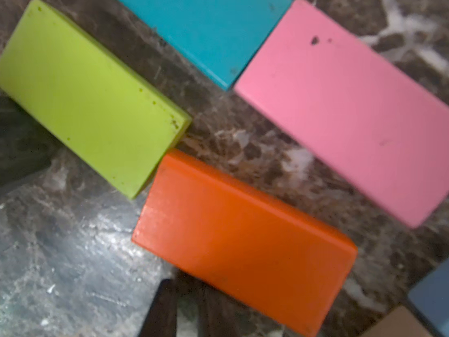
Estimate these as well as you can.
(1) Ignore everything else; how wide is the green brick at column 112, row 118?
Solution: Roughly 3.1 cm.
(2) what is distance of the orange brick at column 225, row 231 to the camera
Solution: Roughly 8.0 cm.
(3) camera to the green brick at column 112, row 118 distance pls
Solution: Roughly 8.4 cm.
